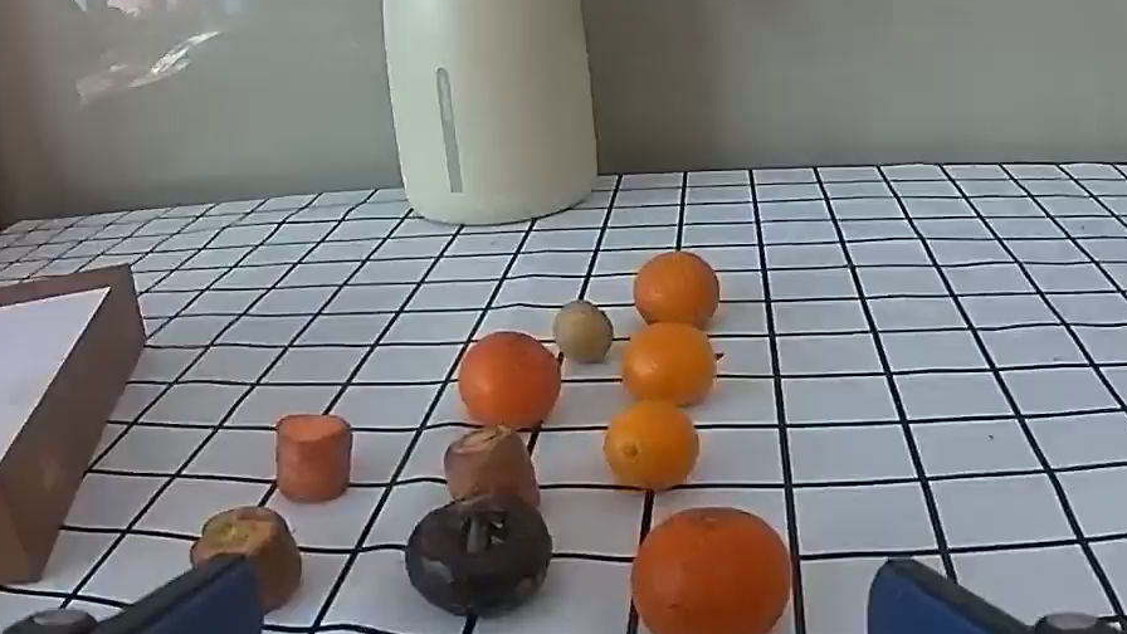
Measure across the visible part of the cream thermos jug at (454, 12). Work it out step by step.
Actual size ≈ 12.8 cm
Edges: (384, 12), (581, 12)
Size in the image = 581 − 384 = 197 px
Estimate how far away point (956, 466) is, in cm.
31.0
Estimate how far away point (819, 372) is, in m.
0.384
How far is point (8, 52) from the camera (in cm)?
74.7
